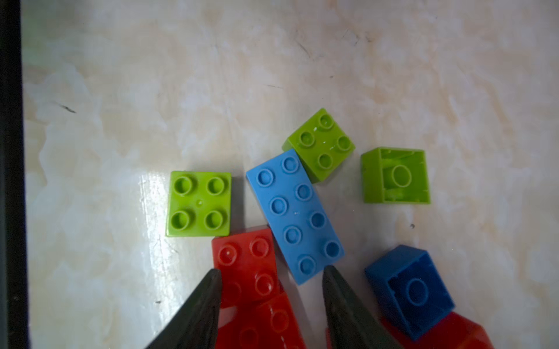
shift to point the fingers at the green brick at <394, 178> (centimetres; count right and down as positive): (8, -3)
the red square at <243, 252> forward distance from tips along the gripper's pointing direction (centimetres): 1
required lateral move for the red square at <243, 252>: left
fingers to the green brick at <394, 178> forward along the gripper's pointing direction (centimetres): 5
